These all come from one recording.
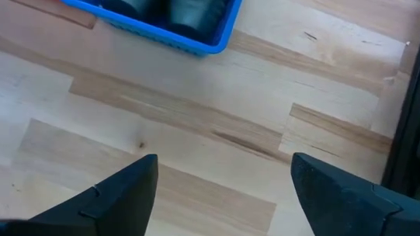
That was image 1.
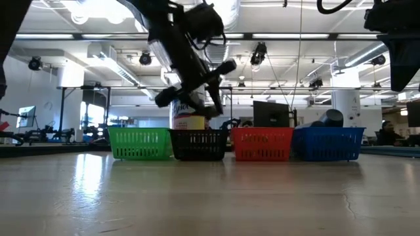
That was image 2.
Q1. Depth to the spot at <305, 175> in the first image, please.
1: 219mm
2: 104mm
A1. 2: 104mm

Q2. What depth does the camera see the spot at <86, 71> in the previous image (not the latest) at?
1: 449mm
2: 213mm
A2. 2: 213mm

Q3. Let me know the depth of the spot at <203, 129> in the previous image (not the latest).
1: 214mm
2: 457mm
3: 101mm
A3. 1: 214mm

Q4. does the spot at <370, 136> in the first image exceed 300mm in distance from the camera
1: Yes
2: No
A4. 2: No

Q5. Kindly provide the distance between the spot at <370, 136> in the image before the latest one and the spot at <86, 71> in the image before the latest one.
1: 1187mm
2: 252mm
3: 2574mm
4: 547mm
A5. 2: 252mm

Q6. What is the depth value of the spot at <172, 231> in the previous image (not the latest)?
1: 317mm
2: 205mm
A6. 2: 205mm

